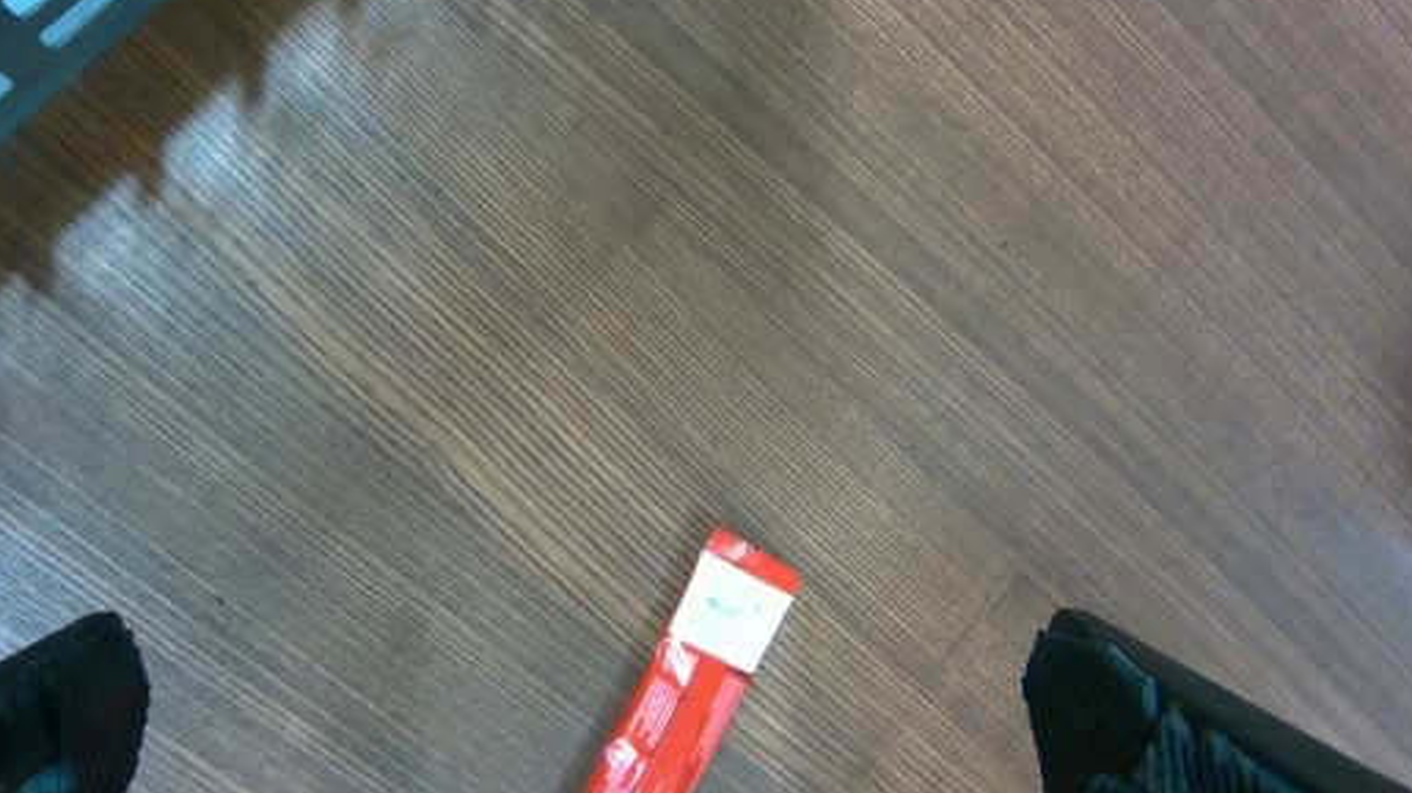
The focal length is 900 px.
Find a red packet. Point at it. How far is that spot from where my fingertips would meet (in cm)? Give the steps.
Where the fingertips would meet: pixel (581, 663), depth ~ 9.5 cm
Red packet: pixel (739, 593), depth ~ 25.9 cm
Forward = object depth - fingertip depth = 25.9 - 9.5 = 16.4 cm
Right of the fingertips ~ 4.4 cm
Down from the fingertips ~ 3.7 cm
Total distance = sqrt(forward**2 + right**2 + down**2) = sqrt(16.4**2 + 4.4**2 + 3.7**2) = 17.4 cm
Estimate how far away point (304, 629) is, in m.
0.24
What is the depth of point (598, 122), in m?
0.26
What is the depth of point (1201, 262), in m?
0.31
